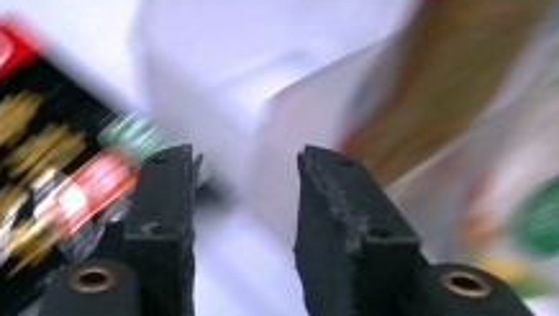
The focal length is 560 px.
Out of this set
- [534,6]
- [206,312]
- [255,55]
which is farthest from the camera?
[255,55]

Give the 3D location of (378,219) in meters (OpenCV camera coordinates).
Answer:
(0.013, 0.008, 0.078)

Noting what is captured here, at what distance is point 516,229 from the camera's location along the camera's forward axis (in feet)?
0.533

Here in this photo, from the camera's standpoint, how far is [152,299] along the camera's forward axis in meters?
0.072

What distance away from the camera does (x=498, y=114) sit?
7.51 inches

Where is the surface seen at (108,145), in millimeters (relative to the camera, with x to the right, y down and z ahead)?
(-63, -5, 199)

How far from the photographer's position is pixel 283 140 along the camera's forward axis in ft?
0.692

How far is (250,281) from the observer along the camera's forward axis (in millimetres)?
213

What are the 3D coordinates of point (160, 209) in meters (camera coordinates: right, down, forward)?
(-0.017, 0.007, 0.077)

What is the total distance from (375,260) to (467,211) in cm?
12.1

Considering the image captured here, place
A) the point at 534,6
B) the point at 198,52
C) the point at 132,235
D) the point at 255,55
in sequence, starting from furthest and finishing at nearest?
the point at 255,55, the point at 198,52, the point at 534,6, the point at 132,235

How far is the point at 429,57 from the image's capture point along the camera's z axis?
0.565 ft

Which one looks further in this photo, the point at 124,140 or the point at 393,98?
the point at 124,140

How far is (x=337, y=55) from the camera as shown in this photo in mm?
334

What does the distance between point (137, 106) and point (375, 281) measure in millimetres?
220

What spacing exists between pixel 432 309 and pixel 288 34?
26.8 centimetres

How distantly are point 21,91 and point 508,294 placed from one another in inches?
7.85

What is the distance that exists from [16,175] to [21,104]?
0.035m

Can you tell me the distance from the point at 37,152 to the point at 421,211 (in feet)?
0.442

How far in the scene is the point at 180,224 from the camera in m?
0.074

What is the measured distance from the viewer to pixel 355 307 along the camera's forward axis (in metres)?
0.076
